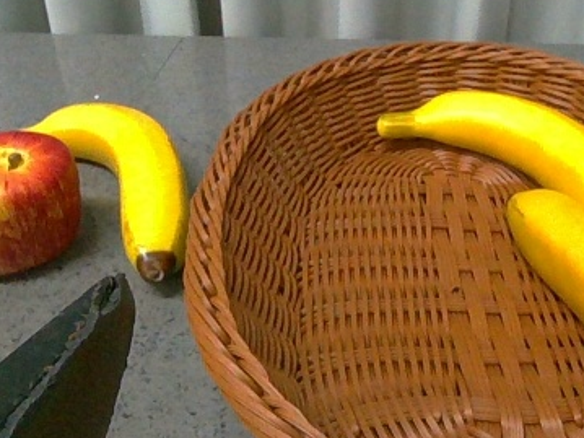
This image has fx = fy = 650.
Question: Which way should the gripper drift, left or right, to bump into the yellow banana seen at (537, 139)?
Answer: right

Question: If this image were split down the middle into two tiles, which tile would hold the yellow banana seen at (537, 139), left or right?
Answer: right

